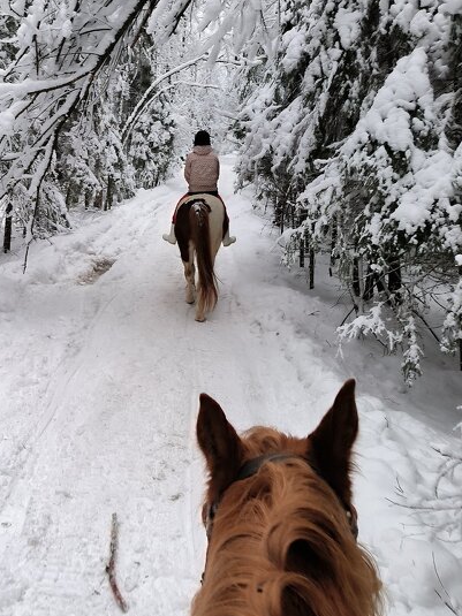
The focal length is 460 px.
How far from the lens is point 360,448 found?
4.02 meters

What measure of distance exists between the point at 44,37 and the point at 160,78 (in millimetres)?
1650

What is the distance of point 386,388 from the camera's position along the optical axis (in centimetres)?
554

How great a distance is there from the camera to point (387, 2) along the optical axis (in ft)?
16.9

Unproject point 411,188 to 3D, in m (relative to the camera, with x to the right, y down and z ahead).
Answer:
(1.74, -1.18, 4.57)

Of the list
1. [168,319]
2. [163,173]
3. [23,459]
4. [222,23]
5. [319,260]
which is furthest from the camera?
[163,173]

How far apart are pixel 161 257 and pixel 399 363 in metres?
6.00

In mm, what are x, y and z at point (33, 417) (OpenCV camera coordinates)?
(-1859, 1022, 4220)

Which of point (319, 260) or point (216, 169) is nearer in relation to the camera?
point (216, 169)

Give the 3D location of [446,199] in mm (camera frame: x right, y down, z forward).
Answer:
(1904, -979, 4234)

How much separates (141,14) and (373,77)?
299 cm

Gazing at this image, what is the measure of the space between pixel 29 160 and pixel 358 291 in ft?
17.3

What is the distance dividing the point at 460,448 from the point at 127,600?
9.82 feet

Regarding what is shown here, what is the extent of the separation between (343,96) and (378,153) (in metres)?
2.17

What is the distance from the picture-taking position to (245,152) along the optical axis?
9.18m

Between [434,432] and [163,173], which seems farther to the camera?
[163,173]

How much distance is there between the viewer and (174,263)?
10.1 meters

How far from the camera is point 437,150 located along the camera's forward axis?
469cm

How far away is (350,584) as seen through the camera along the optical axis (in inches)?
46.1

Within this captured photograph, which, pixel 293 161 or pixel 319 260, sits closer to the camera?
pixel 293 161

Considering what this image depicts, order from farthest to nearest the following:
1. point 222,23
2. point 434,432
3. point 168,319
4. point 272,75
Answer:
point 272,75 > point 168,319 > point 434,432 > point 222,23

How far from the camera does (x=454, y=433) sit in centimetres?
486

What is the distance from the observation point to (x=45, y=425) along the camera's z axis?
163 inches
